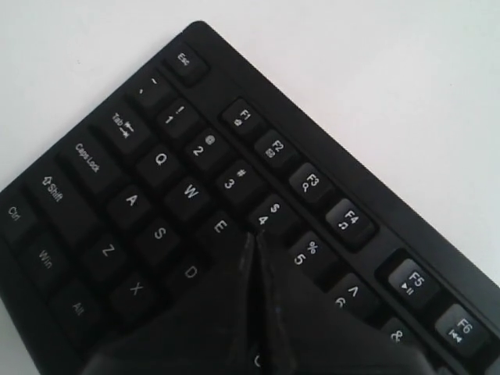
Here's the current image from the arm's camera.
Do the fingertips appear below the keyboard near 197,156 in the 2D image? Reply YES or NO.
YES.
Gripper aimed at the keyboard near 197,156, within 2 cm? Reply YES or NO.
NO
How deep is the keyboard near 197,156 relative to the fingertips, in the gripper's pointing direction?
For the fingertips to be even with the keyboard near 197,156, the arm must advance 4.5 cm.
